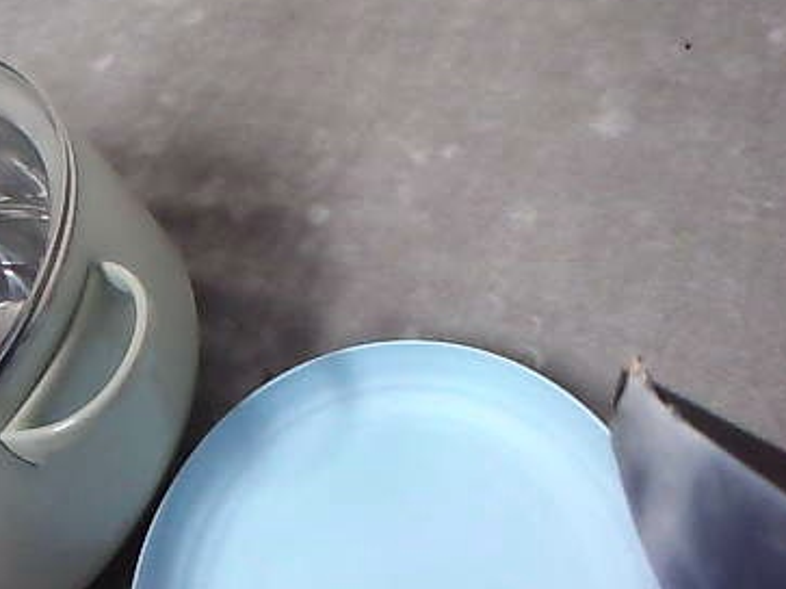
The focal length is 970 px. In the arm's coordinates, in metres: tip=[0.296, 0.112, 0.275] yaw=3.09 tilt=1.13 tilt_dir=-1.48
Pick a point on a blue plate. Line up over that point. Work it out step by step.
Blue plate: at (405, 512)
Where the gripper would land: below the image
Offset right in the image ≈ -0.021 m
Offset up in the image ≈ 0.099 m
Image right, in the arm's axes = (cos(yaw), sin(yaw)) = (cos(3.09), sin(3.09)) = (-0.999, 0.052)
Image up, in the arm's axes = (-sin(yaw), cos(yaw)) = (-0.052, -0.999)
Move = offset right × image right + offset up × image up = -0.021 × (-0.999, 0.052) + 0.099 × (-0.052, -0.999) = (0.016, -0.100) m
Goal = tip + move = (0.296, 0.112) + (0.016, -0.100) = (0.312, 0.012) m
Distance to move = √(0.016² + (-0.100)²) = 0.101 m
Lined up already (within 0.02 m)? 0.101 ≥ 0.02, so no
